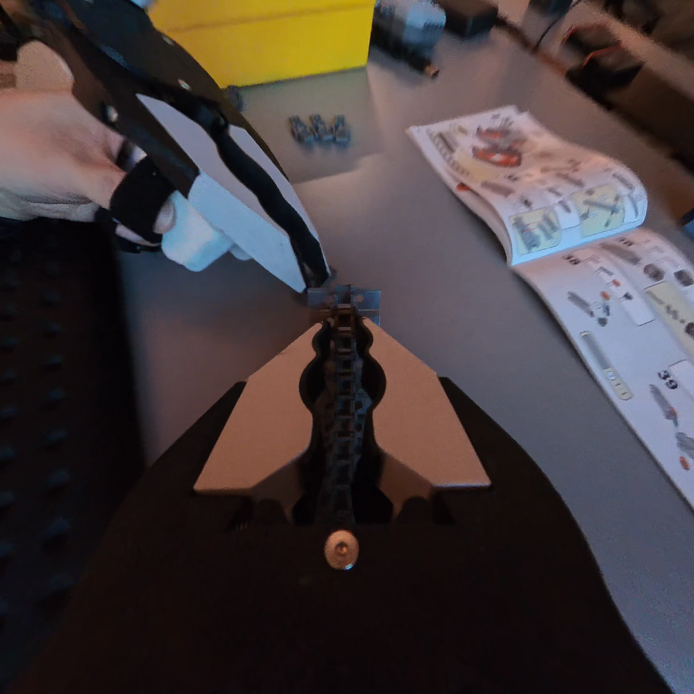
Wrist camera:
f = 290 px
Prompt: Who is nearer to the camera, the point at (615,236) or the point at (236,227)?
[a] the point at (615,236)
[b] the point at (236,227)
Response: [b]

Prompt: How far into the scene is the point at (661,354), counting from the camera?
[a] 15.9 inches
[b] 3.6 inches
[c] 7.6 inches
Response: [c]

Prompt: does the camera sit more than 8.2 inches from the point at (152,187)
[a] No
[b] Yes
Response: [a]

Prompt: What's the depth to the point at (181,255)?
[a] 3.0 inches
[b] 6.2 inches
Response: [b]

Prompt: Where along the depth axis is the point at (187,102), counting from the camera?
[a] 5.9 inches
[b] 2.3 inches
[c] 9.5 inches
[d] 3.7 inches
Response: [a]

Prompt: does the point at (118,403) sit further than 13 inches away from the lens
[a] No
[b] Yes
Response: [a]

